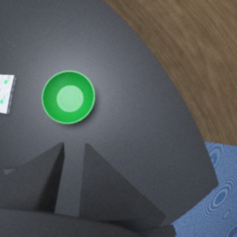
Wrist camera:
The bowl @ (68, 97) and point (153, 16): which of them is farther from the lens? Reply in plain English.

In terms of distance to the camera, between the bowl @ (68, 97) and point (153, 16) the larger belongs to point (153, 16).

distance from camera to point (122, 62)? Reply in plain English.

Point (122, 62) sits 42.2 cm from the camera.

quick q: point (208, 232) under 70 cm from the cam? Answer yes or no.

No.

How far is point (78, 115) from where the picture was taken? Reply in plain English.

Point (78, 115) lies at roughly 38.2 cm from the camera.

